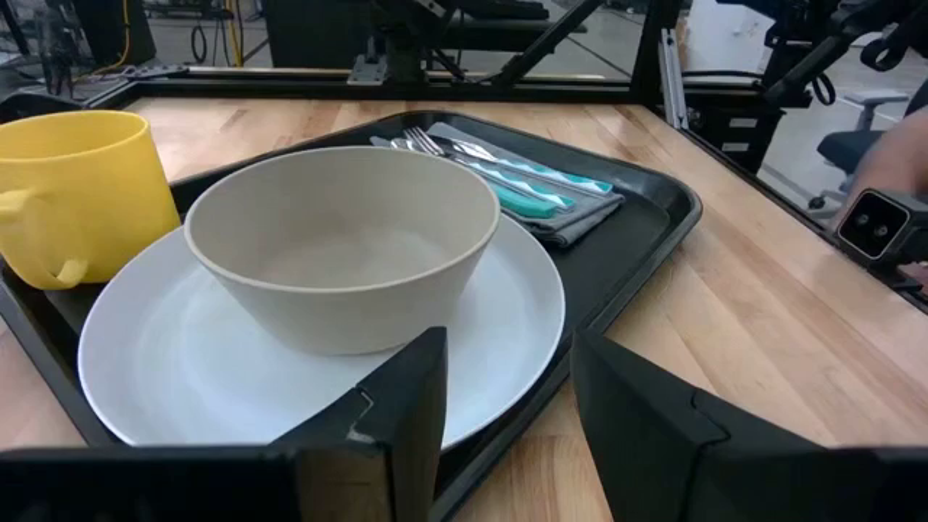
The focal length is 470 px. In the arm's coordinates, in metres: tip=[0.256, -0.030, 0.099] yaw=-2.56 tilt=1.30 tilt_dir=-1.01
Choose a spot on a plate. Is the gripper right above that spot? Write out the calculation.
Plate: pixel (292, 364)
Going straight down, the gripper lands: below the picture
Offset right in the picture ≈ -0.098 m
Offset up in the picture ≈ 0.095 m
Picture right, in the arm's axes = (cos(yaw), sin(yaw)) = (cos(-2.56), sin(-2.56)) = (-0.836, -0.549)
Picture up, in the arm's axes = (-sin(yaw), cos(yaw)) = (0.549, -0.836)
Move = offset right × picture right + offset up × picture up = -0.098 × (-0.836, -0.549) + 0.095 × (0.549, -0.836) = (0.134, -0.026) m
Goal = tip + move = (0.256, -0.030) + (0.134, -0.026) = (0.390, -0.056) m
Length of the move = √(0.134² + (-0.026)²) = 0.136 m
Lined up (within 0.02 m)? 0.136 ≥ 0.02, so no
